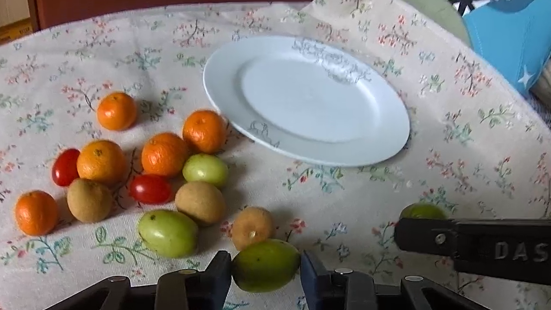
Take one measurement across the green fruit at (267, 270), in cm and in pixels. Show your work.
True size ≈ 2.4 cm
Endpoints: (260, 242), (273, 291)
Size in the image = √((273 − 260)² + (291 − 242)²) = 51 px
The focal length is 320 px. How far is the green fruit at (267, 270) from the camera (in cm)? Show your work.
Depth = focal length × true size / size in the image = 320 × 2.4 / 51 = 15.1 cm
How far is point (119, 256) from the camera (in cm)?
17.4
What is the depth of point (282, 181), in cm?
23.4
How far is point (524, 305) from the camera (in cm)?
18.7
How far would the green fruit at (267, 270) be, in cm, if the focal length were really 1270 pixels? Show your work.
Depth = focal length × true size / size in the image = 1270 × 2.4 / 51 = 59.8 cm
